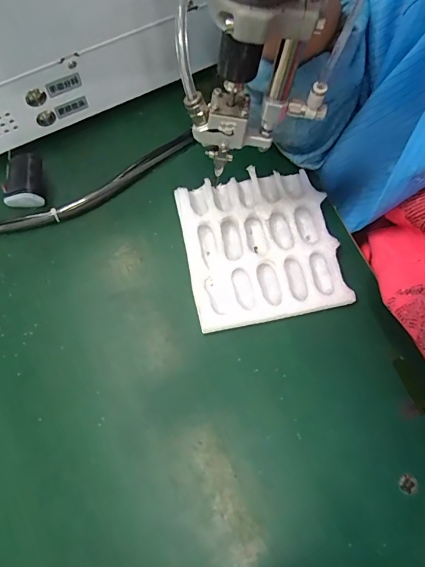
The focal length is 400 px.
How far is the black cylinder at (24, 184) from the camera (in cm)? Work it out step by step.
Opposite edges: (24, 152), (24, 208)
True size ≈ 5.1 cm
Size in the image = 208 - 152 = 56 px
Distance from the camera = focal length · true size / size in the image = 400 · 5.1 / 56 = 36.4 cm
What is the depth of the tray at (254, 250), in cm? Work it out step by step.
Opposite edges: (189, 274), (338, 242)
True size ≈ 13.5 cm
Size in the image = √((338 - 189)² + (274 - 242)²) = 152 px
Distance from the camera = focal length · true size / size in the image = 400 · 13.5 / 152 = 35.5 cm
